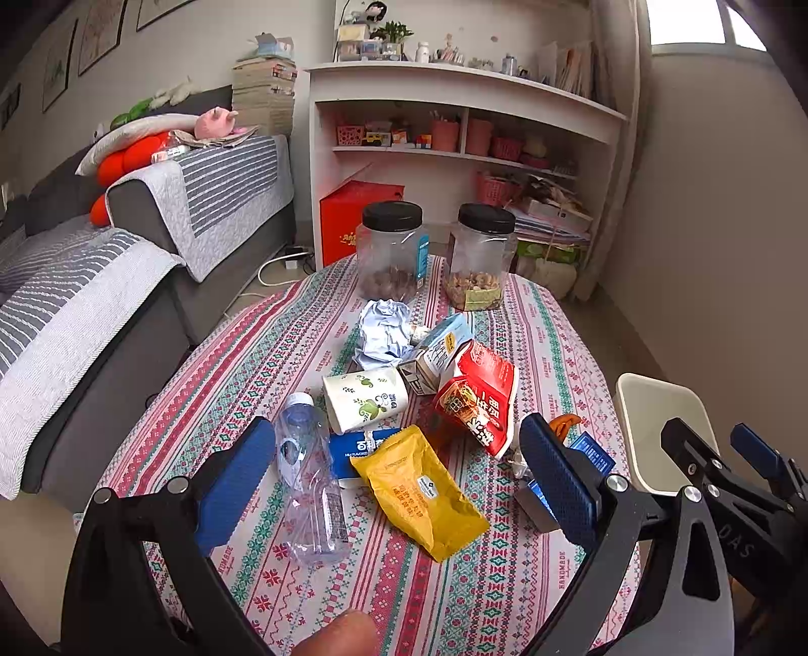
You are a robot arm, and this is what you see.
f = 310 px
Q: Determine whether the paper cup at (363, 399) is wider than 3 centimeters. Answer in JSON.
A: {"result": true}
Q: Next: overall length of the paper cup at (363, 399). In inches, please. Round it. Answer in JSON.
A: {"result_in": 3}
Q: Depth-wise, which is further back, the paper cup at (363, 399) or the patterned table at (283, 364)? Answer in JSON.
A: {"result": "patterned table"}
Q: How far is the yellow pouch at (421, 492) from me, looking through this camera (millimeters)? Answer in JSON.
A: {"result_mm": 263}
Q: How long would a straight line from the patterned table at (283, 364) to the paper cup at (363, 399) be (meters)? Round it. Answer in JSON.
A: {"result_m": 0.16}
